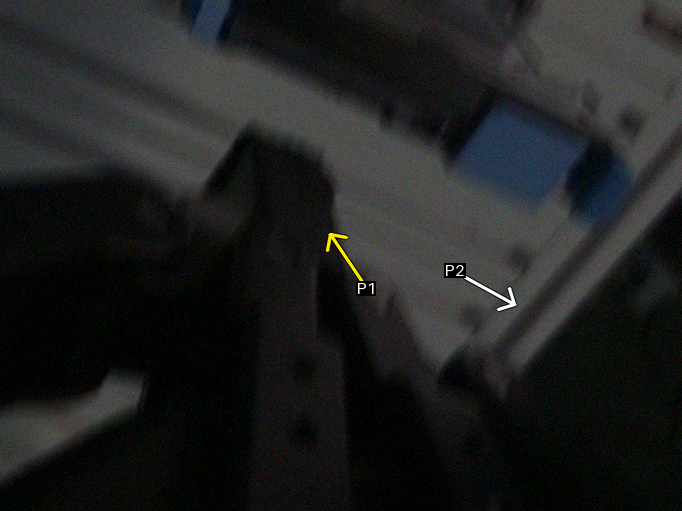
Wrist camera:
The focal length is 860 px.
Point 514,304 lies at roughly 17.4 inches from the camera.
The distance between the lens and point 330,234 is 5.5 inches.
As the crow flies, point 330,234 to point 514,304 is 12.5 inches.
